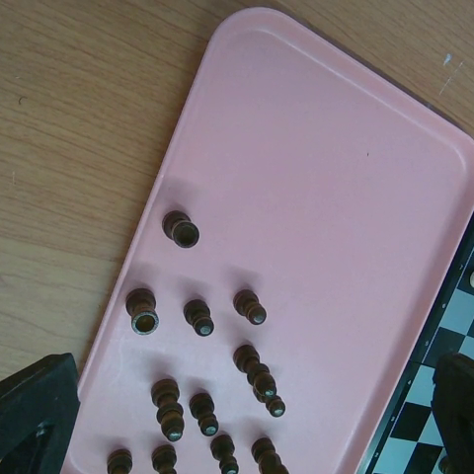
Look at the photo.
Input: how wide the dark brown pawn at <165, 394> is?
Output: 0.6 in
